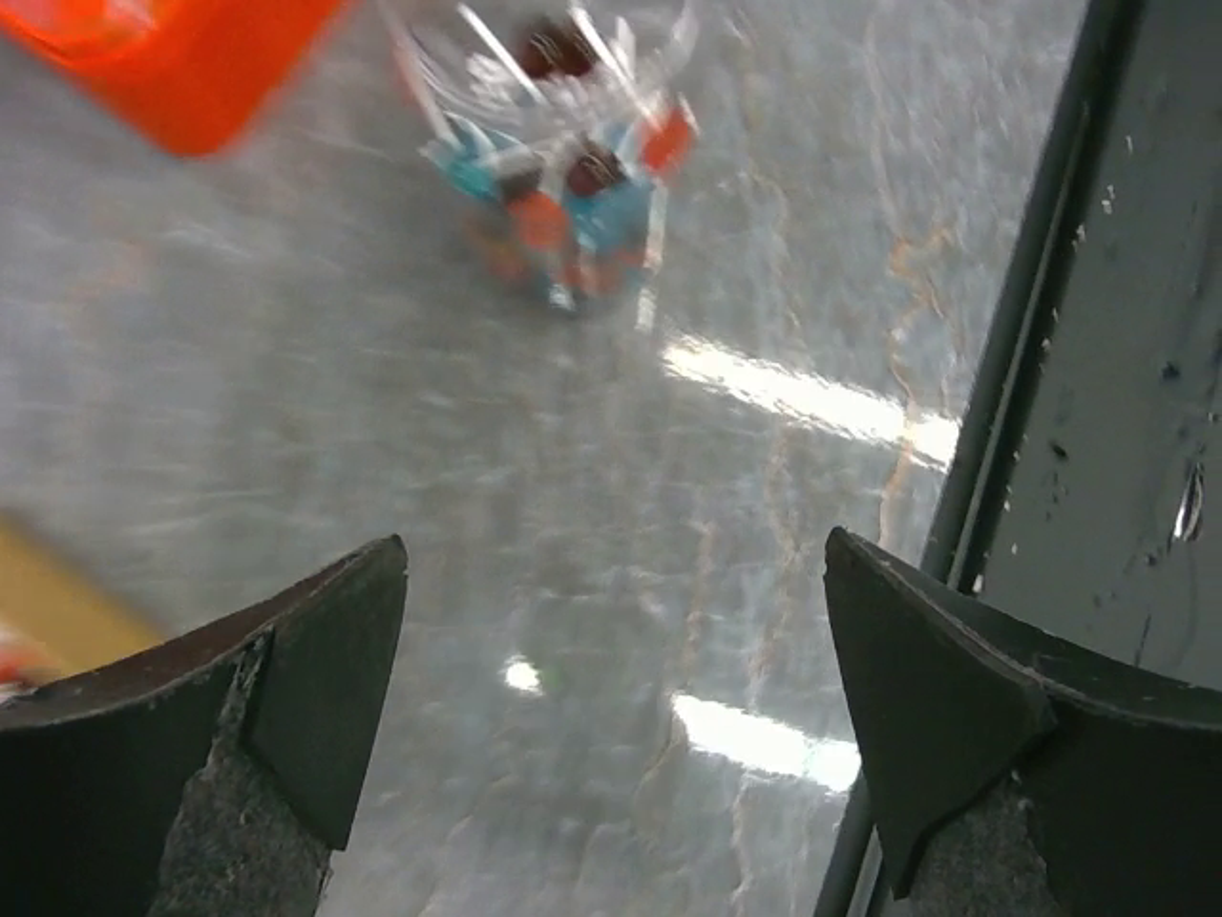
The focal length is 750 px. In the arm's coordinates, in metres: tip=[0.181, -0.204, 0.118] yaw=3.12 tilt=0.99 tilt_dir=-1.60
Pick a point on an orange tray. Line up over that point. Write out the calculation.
Orange tray: pixel (184, 67)
Where the gripper would land: (618, 549)
Offset right in the picture ≈ -0.130 m
Offset up in the picture ≈ 0.147 m
Picture right, in the arm's axes = (cos(yaw), sin(yaw)) = (cos(3.12), sin(3.12)) = (-1.000, 0.022)
Picture up, in the arm's axes = (-sin(yaw), cos(yaw)) = (-0.022, -1.000)
Move = offset right * picture right + offset up * picture up = -0.130 * (-1.000, 0.022) + 0.147 * (-0.022, -1.000) = (0.127, -0.150) m
Goal = tip + move = (0.181, -0.204) + (0.127, -0.150) = (0.308, -0.354) m
Distance to move = sqrt(0.127^2 + (-0.150)^2) = 0.197 m
Lined up to begin with (within 0.02 m)? 0.197 >= 0.02, so no
